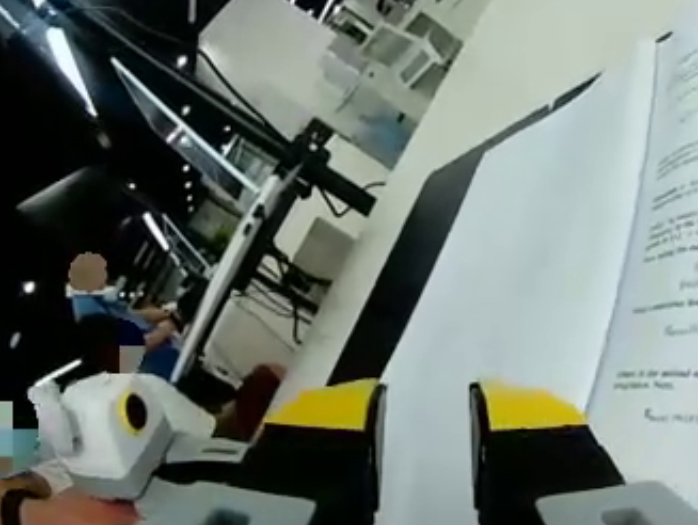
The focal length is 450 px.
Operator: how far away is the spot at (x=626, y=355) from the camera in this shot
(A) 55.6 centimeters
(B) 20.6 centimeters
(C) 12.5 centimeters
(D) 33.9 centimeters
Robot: C
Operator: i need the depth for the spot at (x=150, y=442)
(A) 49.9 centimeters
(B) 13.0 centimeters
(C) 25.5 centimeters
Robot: C
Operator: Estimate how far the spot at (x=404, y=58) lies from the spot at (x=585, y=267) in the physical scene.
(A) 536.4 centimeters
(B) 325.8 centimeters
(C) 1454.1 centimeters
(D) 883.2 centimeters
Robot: B
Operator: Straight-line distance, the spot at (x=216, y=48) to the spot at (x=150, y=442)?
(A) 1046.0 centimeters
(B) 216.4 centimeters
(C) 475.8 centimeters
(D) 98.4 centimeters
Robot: C
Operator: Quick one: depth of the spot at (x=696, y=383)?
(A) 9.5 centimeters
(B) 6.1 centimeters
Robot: A
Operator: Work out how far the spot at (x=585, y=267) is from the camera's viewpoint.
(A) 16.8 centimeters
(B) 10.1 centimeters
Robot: A
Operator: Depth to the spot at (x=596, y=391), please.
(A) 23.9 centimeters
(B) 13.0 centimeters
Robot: B
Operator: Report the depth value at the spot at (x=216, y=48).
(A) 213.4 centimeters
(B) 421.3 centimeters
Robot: B
